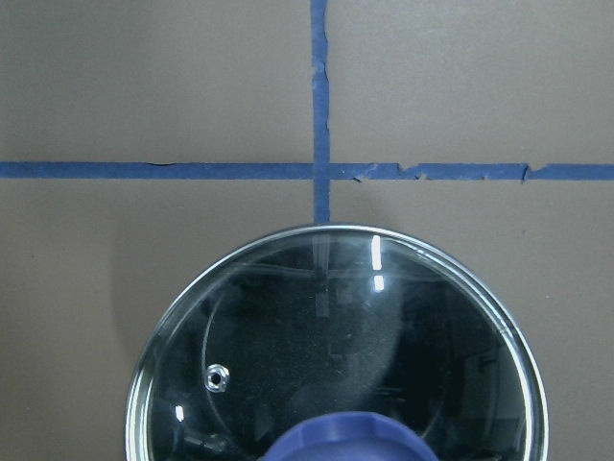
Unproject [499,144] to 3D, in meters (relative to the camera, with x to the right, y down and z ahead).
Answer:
(0.118, -0.054, 0.273)

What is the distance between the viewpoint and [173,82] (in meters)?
0.267

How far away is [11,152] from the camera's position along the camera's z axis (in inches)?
10.51

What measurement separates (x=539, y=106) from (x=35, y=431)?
37.0cm

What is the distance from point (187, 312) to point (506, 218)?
19.7 centimetres

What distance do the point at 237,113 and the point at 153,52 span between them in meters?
0.062

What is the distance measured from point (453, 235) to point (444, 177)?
36mm

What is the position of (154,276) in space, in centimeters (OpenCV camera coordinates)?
(-9.3, 2.6, 27.2)

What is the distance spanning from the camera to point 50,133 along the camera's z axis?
26.7 centimetres

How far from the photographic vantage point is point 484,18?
10.62 inches

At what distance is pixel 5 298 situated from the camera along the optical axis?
27.1cm

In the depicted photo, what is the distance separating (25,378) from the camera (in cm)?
27.3

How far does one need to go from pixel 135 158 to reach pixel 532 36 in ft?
0.827

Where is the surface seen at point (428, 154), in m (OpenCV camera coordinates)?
(0.074, -0.048, 0.273)

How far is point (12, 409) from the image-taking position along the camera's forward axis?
0.274m

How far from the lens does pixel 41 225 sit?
269 millimetres

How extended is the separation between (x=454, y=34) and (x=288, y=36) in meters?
0.100

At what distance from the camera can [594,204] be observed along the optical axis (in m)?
0.277
